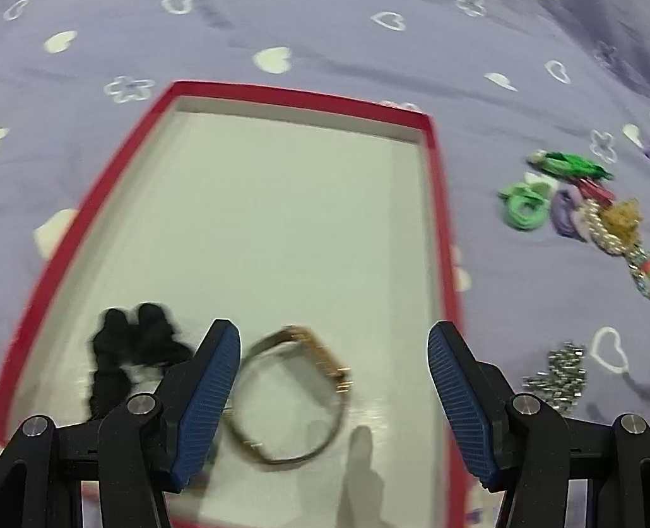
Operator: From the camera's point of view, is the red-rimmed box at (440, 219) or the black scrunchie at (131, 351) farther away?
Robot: The red-rimmed box, I'd say.
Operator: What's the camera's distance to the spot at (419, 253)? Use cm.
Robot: 23.8cm or so.
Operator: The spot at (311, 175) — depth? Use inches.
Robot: Approximately 10.5in.
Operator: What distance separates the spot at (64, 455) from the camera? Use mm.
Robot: Roughly 64mm from the viewpoint.
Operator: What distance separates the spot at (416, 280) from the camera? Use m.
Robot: Roughly 0.227m from the viewpoint.
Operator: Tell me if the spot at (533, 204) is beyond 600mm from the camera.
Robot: No.
